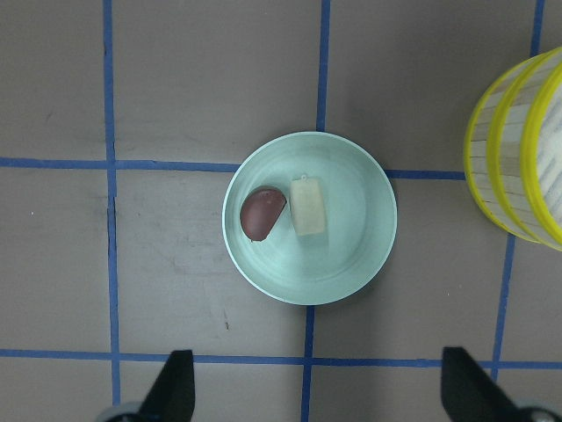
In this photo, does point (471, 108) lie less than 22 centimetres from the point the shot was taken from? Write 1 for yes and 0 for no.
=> 0
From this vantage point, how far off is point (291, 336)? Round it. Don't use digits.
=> Fifty-one centimetres
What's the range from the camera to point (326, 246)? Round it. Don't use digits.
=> Forty-nine centimetres
